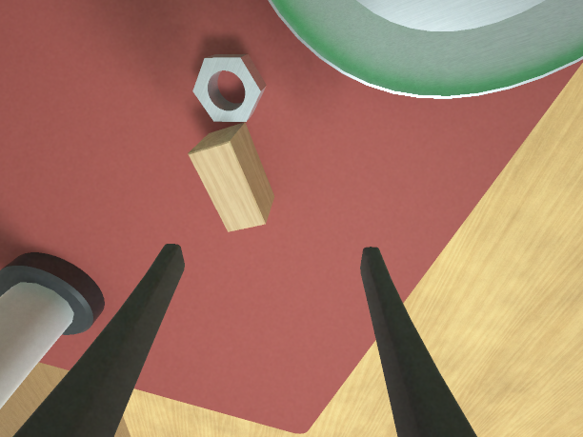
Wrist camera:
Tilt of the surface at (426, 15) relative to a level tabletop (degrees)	0°
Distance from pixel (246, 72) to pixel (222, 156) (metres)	0.04 m
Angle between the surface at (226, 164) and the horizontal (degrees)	0°
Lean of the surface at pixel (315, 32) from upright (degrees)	62°
